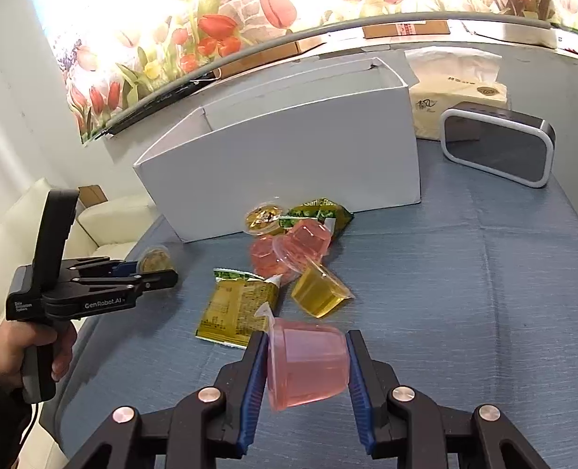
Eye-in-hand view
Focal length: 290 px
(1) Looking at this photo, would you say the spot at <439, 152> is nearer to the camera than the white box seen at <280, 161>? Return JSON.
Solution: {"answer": false}
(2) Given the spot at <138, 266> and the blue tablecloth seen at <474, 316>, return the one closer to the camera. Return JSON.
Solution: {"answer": "blue tablecloth seen at <474, 316>"}
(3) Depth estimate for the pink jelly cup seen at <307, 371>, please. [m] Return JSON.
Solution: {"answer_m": 0.11}
